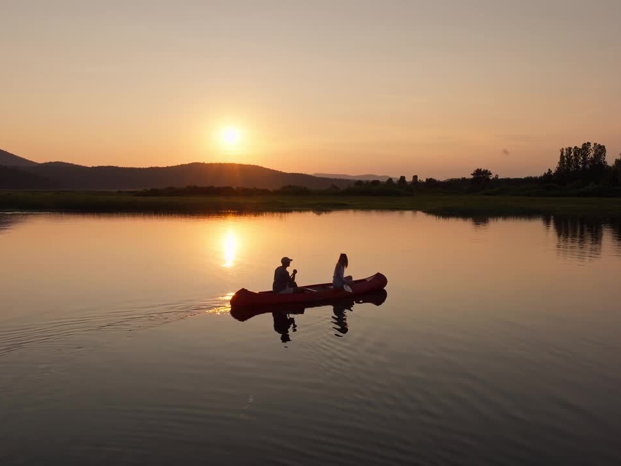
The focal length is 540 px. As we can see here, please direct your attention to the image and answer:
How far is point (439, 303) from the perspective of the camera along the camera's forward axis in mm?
21541

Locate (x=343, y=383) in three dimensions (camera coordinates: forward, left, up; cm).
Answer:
(1249, -76, -344)

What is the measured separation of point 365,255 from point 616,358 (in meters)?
22.7

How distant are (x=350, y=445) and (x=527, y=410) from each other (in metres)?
3.99

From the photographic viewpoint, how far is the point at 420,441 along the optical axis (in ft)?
31.4

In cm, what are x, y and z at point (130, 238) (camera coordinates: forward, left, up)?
(4604, 1541, -48)

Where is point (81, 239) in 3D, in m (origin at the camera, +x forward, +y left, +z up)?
(45.19, 19.31, -0.52)

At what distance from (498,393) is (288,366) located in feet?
16.3

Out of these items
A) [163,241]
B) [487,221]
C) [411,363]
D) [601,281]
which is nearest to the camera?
[411,363]

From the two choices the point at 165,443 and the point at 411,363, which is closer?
the point at 165,443

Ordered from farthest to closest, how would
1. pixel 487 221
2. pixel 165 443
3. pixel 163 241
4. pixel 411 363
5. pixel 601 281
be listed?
pixel 487 221
pixel 163 241
pixel 601 281
pixel 411 363
pixel 165 443

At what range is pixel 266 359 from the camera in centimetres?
1433

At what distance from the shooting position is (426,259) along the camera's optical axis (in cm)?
3464

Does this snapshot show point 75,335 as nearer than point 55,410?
No

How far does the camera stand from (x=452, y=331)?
17.2 m

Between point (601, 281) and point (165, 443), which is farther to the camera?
point (601, 281)

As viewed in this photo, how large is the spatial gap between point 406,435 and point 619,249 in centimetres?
3669

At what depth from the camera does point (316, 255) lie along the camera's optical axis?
119 ft

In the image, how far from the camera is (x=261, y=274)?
2935 cm

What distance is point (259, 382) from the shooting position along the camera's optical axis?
12.6 m

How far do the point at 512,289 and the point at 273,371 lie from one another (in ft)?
49.9

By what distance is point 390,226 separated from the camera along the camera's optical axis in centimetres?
6105

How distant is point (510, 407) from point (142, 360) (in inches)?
352
